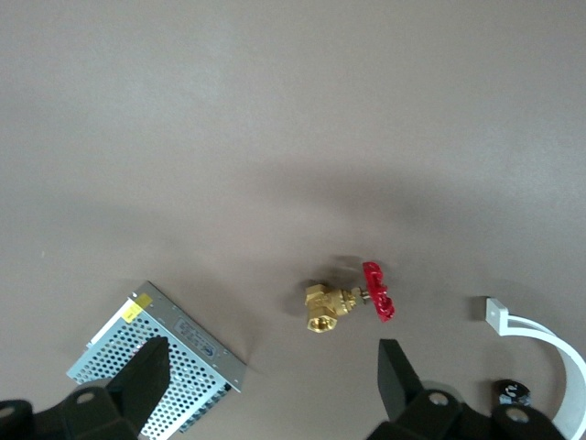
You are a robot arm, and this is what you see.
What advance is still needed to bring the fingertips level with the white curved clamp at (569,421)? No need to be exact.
Looks like 7 in.
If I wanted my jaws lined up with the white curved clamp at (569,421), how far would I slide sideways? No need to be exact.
Roughly 11 in right.
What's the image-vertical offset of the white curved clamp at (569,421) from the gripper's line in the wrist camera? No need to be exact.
A correction of 6 in down.
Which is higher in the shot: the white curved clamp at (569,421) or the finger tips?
The finger tips are higher in the shot.
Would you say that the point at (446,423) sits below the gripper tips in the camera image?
Yes.
